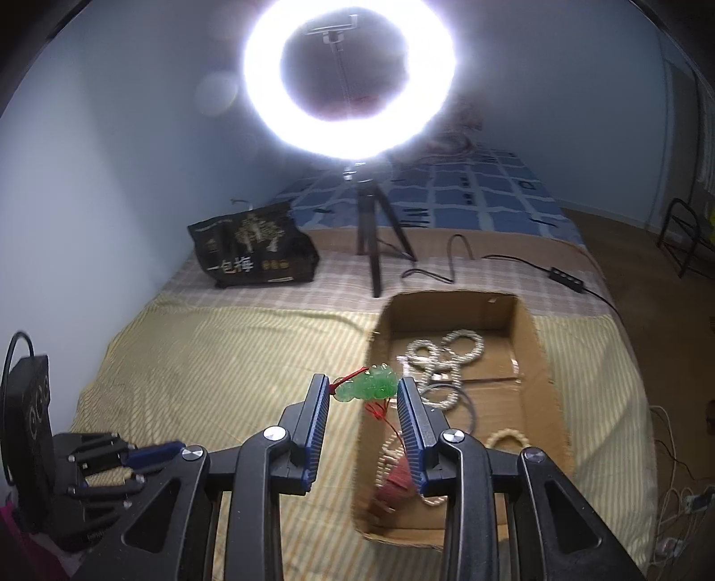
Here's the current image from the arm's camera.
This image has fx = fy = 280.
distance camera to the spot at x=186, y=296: 0.52 m.
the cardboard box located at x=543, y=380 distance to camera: 0.22 m.
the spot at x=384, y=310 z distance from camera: 0.31 m.
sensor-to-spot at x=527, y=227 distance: 0.55 m.
